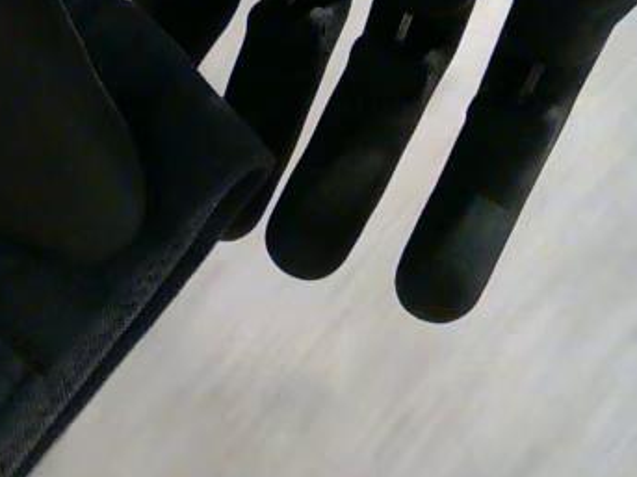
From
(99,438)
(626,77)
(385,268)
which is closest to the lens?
(99,438)

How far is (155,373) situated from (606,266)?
40.9 centimetres

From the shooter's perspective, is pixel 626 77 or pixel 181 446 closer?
pixel 181 446

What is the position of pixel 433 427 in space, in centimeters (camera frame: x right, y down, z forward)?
(8.8, 14.6, 57.0)

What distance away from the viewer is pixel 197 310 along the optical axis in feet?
1.804

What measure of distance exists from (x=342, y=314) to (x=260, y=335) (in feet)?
0.228

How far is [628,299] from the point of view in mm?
674

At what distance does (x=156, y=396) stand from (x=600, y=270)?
405mm

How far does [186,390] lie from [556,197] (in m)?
0.381

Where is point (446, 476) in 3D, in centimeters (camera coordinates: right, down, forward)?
(9.6, 17.9, 55.7)

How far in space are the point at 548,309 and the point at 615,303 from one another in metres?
0.066

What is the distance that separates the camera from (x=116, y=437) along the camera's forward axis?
493mm

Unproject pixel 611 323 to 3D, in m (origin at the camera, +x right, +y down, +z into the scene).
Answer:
(0.248, 0.074, 0.659)

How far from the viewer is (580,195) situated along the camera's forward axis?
704mm

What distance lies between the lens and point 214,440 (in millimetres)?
514

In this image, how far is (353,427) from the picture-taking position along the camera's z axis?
1.805 ft

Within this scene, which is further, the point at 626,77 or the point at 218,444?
the point at 626,77

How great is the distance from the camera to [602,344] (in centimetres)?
64.7

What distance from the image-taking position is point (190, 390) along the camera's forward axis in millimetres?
523

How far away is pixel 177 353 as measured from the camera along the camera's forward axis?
1.743 ft

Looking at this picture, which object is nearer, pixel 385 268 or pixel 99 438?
pixel 99 438

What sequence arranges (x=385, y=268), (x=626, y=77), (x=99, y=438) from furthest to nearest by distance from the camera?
(x=626, y=77), (x=385, y=268), (x=99, y=438)

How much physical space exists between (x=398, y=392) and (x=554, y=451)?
13.4 centimetres
